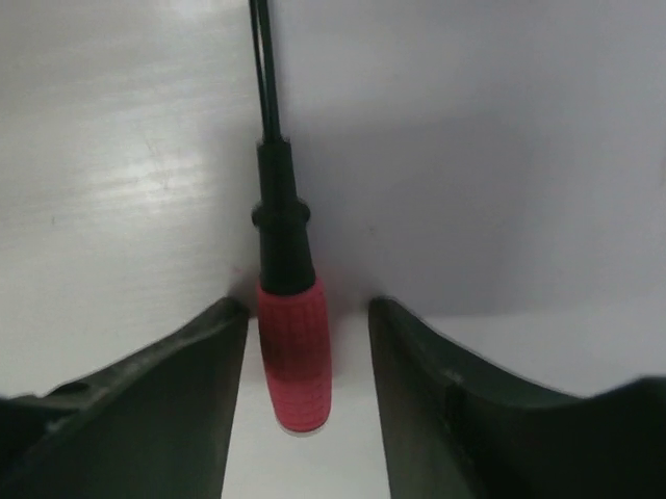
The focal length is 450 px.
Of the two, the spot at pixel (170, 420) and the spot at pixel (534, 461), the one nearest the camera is the spot at pixel (534, 461).
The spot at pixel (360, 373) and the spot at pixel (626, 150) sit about 4 in from each other.
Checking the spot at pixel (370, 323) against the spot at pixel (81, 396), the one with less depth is the spot at pixel (81, 396).
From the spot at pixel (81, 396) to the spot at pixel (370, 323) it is 4 in.
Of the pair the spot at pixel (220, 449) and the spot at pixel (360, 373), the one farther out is the spot at pixel (360, 373).
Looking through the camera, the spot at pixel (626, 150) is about 5 in away.
